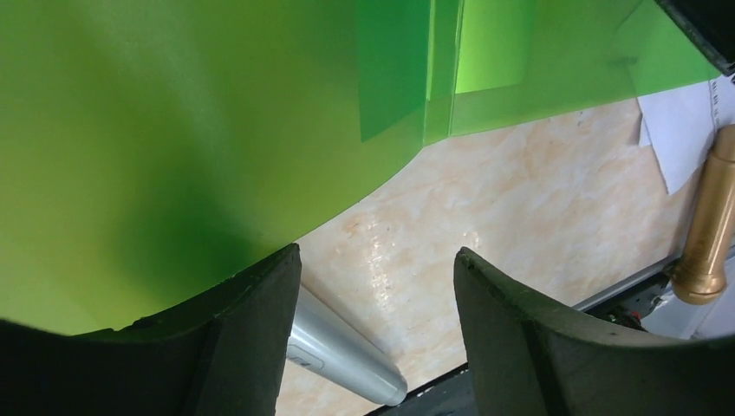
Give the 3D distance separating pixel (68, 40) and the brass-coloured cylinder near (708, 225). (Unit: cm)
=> Pixel (68, 40) and the brass-coloured cylinder near (708, 225) sit about 49 centimetres from each other.
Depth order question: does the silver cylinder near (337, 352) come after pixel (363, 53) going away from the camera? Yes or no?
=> Yes
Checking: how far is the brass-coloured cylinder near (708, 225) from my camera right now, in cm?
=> From the lens, the brass-coloured cylinder near (708, 225) is about 36 centimetres away.
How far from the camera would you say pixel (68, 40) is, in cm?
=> Relative to the camera, pixel (68, 40) sits at a depth of 11 centimetres.
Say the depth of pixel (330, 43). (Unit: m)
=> Pixel (330, 43) appears at a camera distance of 0.15 metres.
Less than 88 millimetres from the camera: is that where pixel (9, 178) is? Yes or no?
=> No
